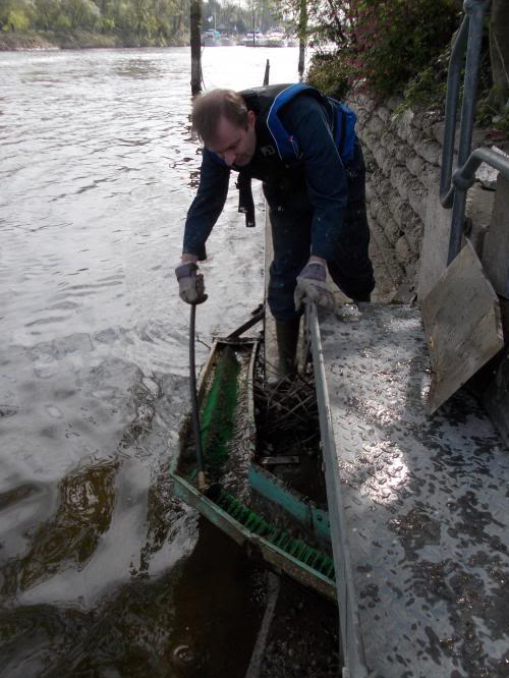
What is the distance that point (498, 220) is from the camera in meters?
2.32

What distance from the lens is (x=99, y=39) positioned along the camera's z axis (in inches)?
2543

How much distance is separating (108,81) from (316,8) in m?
20.1

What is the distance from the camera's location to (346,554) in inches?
56.4

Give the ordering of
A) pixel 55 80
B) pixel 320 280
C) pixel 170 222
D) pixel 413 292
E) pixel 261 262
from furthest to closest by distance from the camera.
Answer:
pixel 55 80, pixel 170 222, pixel 261 262, pixel 413 292, pixel 320 280

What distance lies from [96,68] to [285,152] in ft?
130

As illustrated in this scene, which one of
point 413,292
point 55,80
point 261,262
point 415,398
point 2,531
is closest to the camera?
point 415,398

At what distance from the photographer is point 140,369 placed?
5.11 meters

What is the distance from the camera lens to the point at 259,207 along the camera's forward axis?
1026 cm

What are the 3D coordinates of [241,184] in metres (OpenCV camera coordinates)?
(-0.07, -0.91, 3.34)

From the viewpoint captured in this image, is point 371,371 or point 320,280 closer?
point 371,371

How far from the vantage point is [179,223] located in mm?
9179

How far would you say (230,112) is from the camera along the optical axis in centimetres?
267

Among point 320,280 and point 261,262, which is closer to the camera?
point 320,280

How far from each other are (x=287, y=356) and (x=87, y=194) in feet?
25.8

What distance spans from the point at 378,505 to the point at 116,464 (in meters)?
2.65

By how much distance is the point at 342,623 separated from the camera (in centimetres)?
152

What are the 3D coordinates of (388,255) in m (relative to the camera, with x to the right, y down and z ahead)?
(1.47, -0.92, 6.24)

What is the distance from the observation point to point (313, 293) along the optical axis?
8.82 ft

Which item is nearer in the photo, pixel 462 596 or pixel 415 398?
pixel 462 596

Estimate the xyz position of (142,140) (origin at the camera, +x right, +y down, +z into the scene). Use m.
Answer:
(-3.11, -5.48, 15.67)

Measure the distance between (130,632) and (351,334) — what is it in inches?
67.8

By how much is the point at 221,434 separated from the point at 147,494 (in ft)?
1.95
